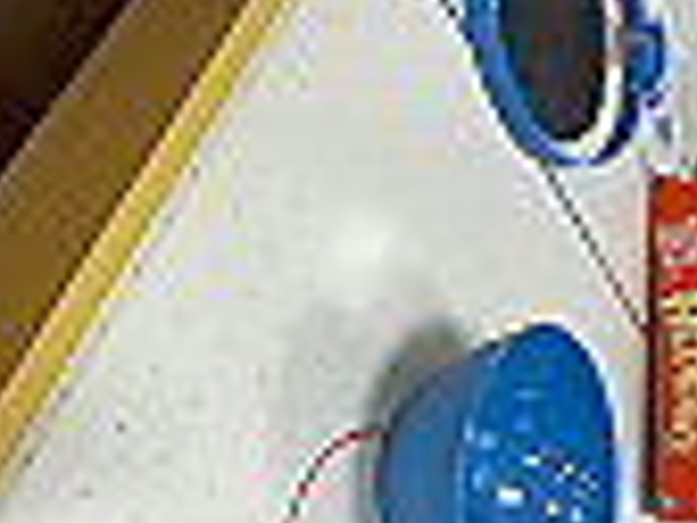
What's the straight distance from the black bowl at <551, 29> over to the bright blue bowl at <510, 485>, in mm?
=> 303 mm
need distance the spot at pixel <385, 136> to the spot at pixel <510, 70>
(in mm)
=> 137 mm
Give the depth of the black bowl at <551, 29> relative to the camera. (in mm)
=> 527 mm
Along the viewing direction, how far away is the bright blue bowl at <510, 485>, in mm?
=> 420 mm
What's the depth of the spot at pixel <136, 502> in this frame, in mm?
=> 265 mm
